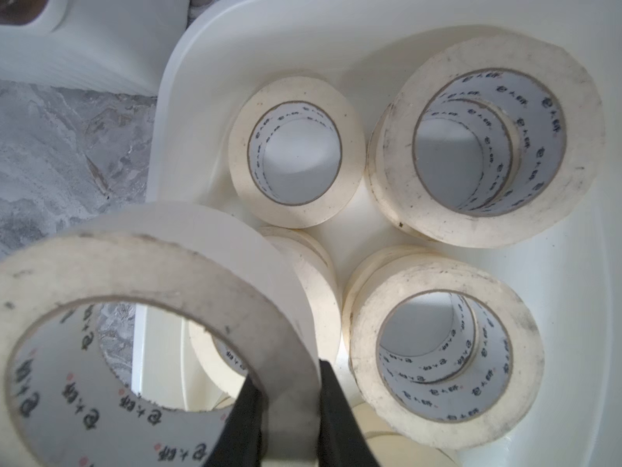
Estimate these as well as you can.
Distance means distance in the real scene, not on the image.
* **point-to-point distance the point at 265,111–the point at 71,320:** 19.3 cm
* **the point at 337,204 z-depth:** 21.8 cm
* **measured depth of the point at 71,320:** 8.7 cm
